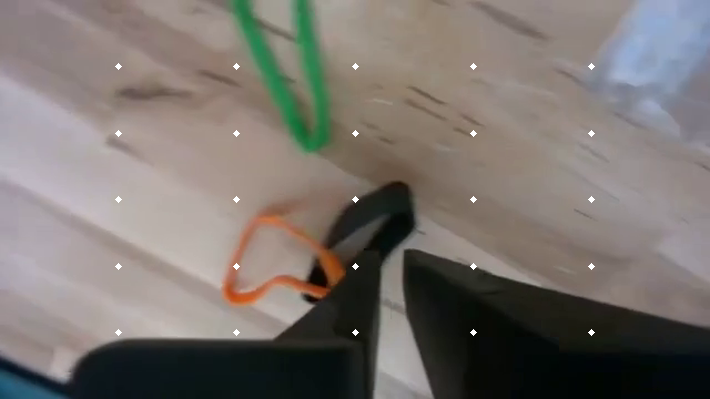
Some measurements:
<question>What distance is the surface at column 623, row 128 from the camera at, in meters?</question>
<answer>0.113 m.</answer>
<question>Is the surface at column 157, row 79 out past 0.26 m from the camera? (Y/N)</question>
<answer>N.</answer>
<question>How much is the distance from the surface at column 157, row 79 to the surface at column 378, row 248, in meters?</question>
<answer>0.102 m.</answer>
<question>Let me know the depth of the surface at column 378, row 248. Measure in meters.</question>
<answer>0.139 m.</answer>
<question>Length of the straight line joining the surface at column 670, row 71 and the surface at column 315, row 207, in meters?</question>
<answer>0.123 m.</answer>
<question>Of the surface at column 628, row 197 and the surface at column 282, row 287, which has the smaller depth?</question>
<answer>The surface at column 628, row 197.</answer>
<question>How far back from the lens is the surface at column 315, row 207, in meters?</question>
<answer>0.144 m.</answer>
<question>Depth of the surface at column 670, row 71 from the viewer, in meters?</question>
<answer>0.105 m.</answer>
